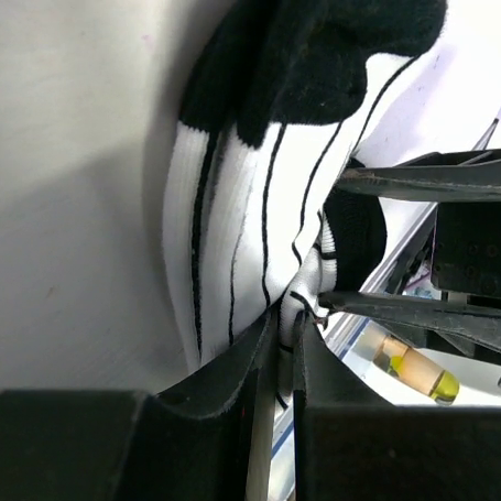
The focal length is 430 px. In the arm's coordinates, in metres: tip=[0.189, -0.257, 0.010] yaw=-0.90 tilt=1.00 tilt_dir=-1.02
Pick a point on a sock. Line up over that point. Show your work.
Sock: at (297, 77)
Where the gripper would land: (285, 318)
Offset right in the image ≈ 0.012 m
Offset up in the image ≈ 0.084 m
Image right, in the arm's axes = (cos(yaw), sin(yaw)) = (cos(-0.90), sin(-0.90)) = (0.622, -0.783)
Image up, in the arm's axes = (-sin(yaw), cos(yaw)) = (0.783, 0.622)
Move = offset right × image right + offset up × image up = 0.012 × (0.622, -0.783) + 0.084 × (0.783, 0.622) = (0.073, 0.043) m
Target = tip + move = (0.189, -0.257) + (0.073, 0.043) = (0.262, -0.214) m
Distance to move = √(0.073² + 0.043²) = 0.085 m
Already lined up (within 0.02 m)? 0.085 ≥ 0.02, so no
